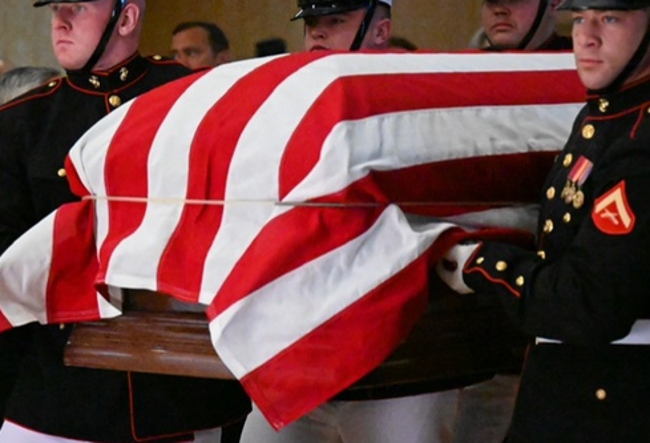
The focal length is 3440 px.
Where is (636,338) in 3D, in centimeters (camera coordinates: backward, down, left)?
(-533, 18, -48)

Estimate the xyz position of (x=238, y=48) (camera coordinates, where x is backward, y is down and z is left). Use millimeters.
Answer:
(-26103, -1311, 655)

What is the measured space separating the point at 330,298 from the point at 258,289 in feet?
0.37

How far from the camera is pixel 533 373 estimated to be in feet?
18.2

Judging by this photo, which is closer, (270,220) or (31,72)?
(270,220)

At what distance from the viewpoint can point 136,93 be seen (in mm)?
6588

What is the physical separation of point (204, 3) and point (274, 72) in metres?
20.9

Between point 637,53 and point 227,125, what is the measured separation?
0.70 m

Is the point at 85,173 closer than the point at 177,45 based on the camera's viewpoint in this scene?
Yes

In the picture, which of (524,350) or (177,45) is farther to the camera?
(177,45)

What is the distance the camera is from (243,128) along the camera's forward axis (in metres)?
5.63

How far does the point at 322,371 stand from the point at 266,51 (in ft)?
40.9

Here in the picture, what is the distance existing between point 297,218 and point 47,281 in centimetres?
80

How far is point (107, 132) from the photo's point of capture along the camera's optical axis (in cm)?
605

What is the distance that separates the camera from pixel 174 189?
579 cm

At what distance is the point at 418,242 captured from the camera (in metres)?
5.39

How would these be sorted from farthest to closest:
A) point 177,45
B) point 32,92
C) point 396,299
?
point 177,45 > point 32,92 > point 396,299

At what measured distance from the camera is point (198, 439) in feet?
21.0

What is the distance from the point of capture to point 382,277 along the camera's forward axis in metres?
5.36

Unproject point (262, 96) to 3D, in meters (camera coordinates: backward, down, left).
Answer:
(-5.68, -0.21, 0.10)

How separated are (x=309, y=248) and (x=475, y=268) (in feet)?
0.86

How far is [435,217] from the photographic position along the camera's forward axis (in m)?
5.60

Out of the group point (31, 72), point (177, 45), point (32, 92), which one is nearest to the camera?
point (32, 92)
